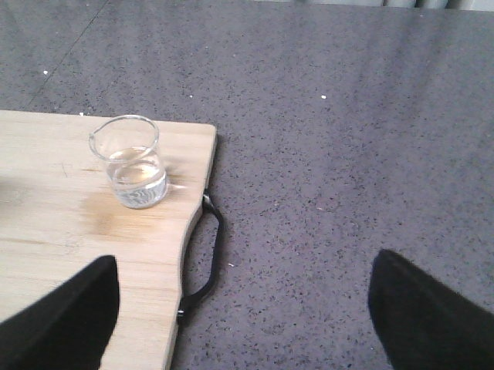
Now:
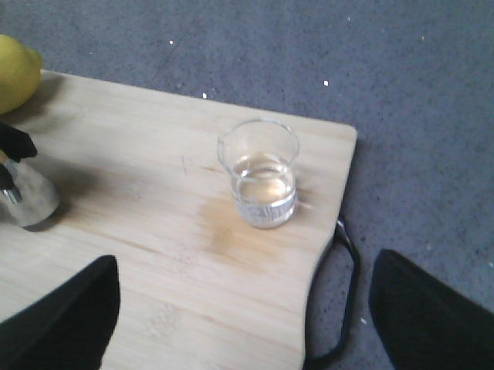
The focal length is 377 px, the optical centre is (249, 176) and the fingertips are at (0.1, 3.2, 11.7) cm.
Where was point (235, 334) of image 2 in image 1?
[122, 290]
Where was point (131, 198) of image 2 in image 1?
[13, 203]
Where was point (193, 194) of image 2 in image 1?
[75, 192]
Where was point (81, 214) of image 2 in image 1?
out of view
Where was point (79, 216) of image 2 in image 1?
out of view
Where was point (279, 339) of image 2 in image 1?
[159, 286]
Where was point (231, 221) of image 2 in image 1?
[113, 208]
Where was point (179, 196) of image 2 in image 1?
[61, 195]
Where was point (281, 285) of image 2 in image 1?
[159, 247]
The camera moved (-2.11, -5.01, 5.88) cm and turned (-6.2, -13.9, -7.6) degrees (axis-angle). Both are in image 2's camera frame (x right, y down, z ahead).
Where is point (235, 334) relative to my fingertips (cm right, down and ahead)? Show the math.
In image 1: (122, 290)
Lens distortion: small
Without the rotation = (122, 290) rotated by (6.2, 13.9, 7.6) degrees = (209, 231)
Parallax in y = 231 - 334 = -103 px
Pixels from centre = 231 - 176 = 55 px
Depth = (focal length · move down - pixels from centre · move ahead) / parallax = (377 · (-5.01) - 55 · 5.88) / (-103) = (-1888.77 - 323.4) / (-103) = -2212.17 / (-103) = 21.5 cm
Right of the camera = (x - centre x) · depth / focal length = (235 - 249) · 21.5 / 377 = -0.8 cm
Down from the camera = (y - centre y) · depth / focal length = (334 - 176) · 21.5 / 377 = 9.0 cm
Offset = (right, down, depth) - fingertips = (-0.8, 9.0, 21.5) - (0.1, 3.2, 11.7) = (-0.9, 5.8, 9.8) cm
Between the fingers? no
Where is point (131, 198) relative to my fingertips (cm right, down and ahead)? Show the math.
In image 1: (13, 203)
Lens distortion: small
Without the rotation = (13, 203) rotated by (6.2, 13.9, 7.6) degrees = (126, 139)
Parallax in y = 139 - 198 = -59 px
Pixels from centre = 139 - 176 = -37 px
Depth = (focal length · move down - pixels from centre · move ahead) / parallax = (377 · (-5.01) - (-37) · 5.88) / (-59) = (-1888.77 - (-217.56)) / (-59) = -1671.21 / (-59) = 28.3 cm
Right of the camera = (x - centre x) · depth / focal length = (131 - 249) · 28.3 / 377 = -8.9 cm
Down from the camera = (y - centre y) · depth / focal length = (198 - 176) · 28.3 / 377 = 1.7 cm
Offset = (right, down, depth) - fingertips = (-8.9, 1.7, 28.3) - (0.1, 3.2, 11.7) = (-9.0, -1.5, 16.6) cm
Between the fingers? no
